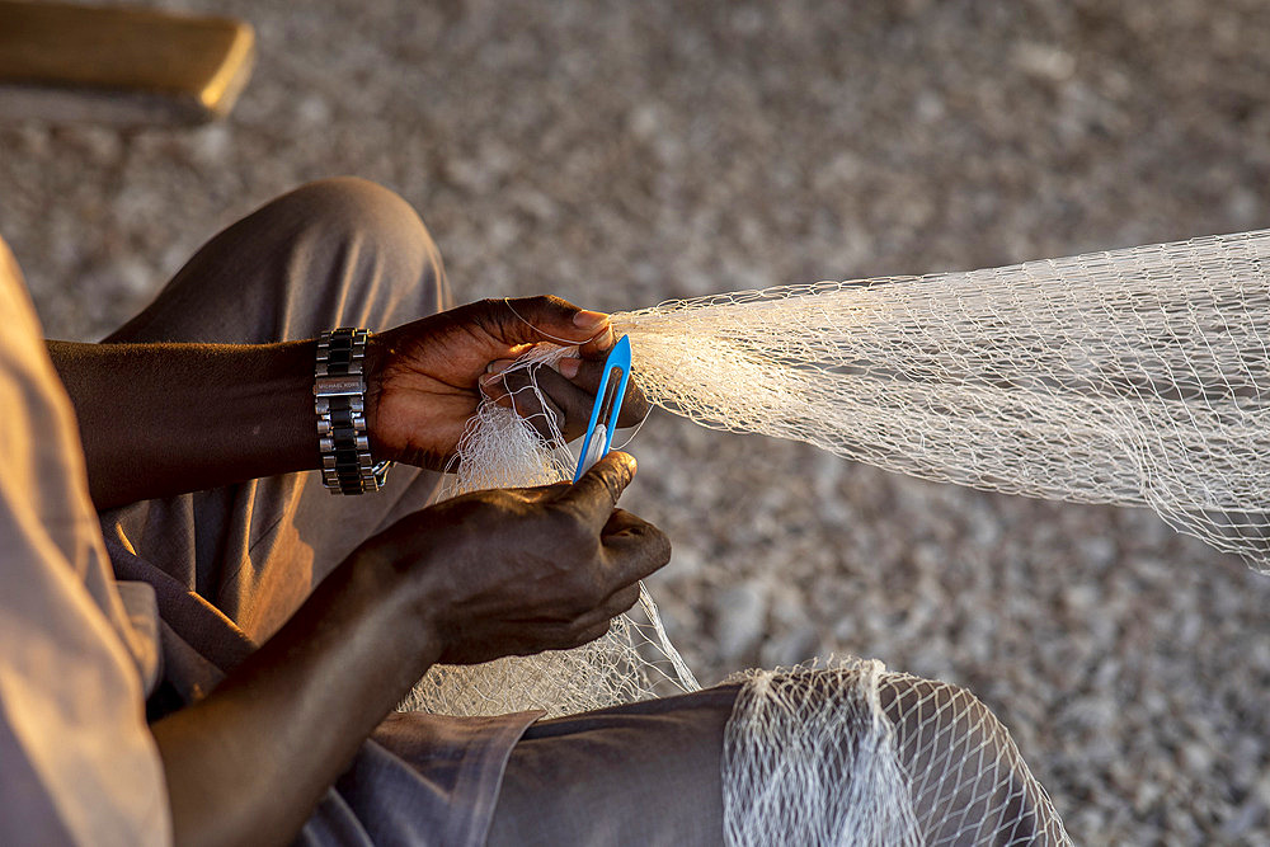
Now find how far the blue netting needle near column 606, row 406 is from the wristwatch near column 344, row 414.
(A) 24.8 cm
(B) 3.3 cm
(C) 6.5 cm
(D) 12.7 cm
D
How far does the blue netting needle near column 606, row 406 lie from the point of view of this shot?
(A) 123.9 cm
(B) 33.7 cm
(C) 52.0 cm
(D) 80.3 cm
D
Give me the range from the camera to the surface at column 414, row 598.
(A) 62.8 cm
(B) 118.1 cm
A
Depth estimate for the wristwatch near column 344, row 414, please.
(A) 217.0 cm
(B) 45.5 cm
(C) 76.5 cm
(D) 128.9 cm
C
The surface at column 570, row 420 — depth?
(A) 153.3 cm
(B) 80.3 cm
B
Tell me the distance from the camera to the surface at column 295, row 316.
(A) 52.1 cm
(B) 84.0 cm
B
How far do you reckon the surface at column 570, row 420 is from the surface at column 414, row 598?
(A) 33.5 cm
(B) 19.5 cm
B
